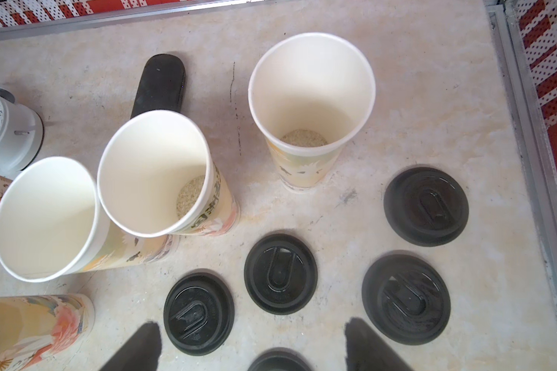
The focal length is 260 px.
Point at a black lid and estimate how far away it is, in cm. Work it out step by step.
Pixel: (425, 199)
Edge pixels: (390, 225), (461, 189)
Size in pixels = √((461 − 390)² + (225 − 189)²) = 80 px
Physical size ≈ 8.9 cm
Depth = focal length × physical size / size in pixels = 260 × 8.9 / 80 = 28.9 cm
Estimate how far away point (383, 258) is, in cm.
30.6
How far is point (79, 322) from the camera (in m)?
0.318
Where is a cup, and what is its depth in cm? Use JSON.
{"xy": [306, 66], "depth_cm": 21.1}
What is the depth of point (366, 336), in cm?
8.2
